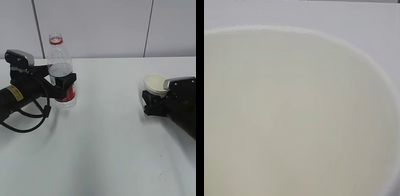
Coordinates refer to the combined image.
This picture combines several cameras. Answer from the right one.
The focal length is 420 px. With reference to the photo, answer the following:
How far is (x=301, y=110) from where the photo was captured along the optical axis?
12.3 centimetres

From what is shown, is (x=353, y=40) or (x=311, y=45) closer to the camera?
(x=311, y=45)

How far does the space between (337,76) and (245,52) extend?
26mm

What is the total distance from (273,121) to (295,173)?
20 millimetres

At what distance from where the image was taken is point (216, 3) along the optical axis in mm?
357

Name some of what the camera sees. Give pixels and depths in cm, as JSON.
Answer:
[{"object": "cup", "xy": [241, 152], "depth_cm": 13.1}]

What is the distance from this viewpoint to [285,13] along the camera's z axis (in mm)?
336

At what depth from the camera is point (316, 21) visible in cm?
32.1

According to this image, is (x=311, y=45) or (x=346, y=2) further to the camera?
(x=346, y=2)

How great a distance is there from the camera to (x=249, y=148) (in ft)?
0.429

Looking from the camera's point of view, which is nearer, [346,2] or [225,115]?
[225,115]

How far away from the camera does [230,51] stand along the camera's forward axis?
4.53 inches

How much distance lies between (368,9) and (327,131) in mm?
229

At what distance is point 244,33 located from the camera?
0.375ft

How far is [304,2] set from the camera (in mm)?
351

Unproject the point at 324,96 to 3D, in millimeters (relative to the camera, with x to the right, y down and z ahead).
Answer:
(6, 0, 118)

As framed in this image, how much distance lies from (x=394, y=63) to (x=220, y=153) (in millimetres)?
168

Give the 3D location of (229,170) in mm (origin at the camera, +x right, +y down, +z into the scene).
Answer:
(-23, 23, 133)
